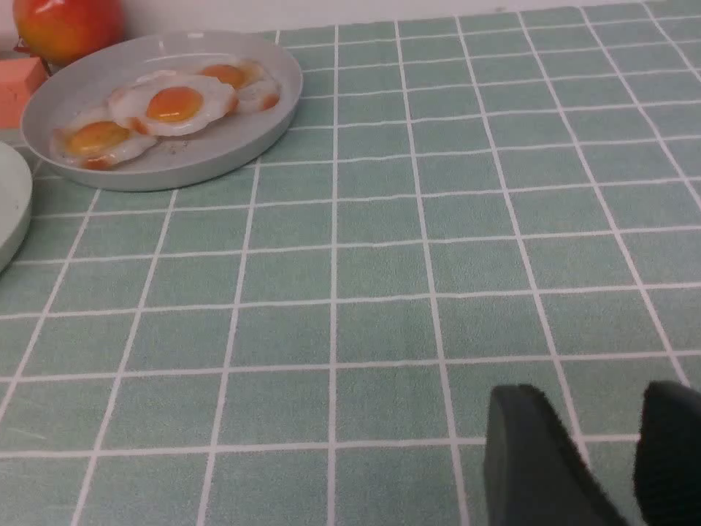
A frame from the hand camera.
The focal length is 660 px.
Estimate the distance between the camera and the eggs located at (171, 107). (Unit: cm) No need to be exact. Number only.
43

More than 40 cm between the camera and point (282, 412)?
no

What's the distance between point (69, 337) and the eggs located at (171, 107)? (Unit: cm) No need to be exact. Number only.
18

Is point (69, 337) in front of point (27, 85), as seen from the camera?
yes

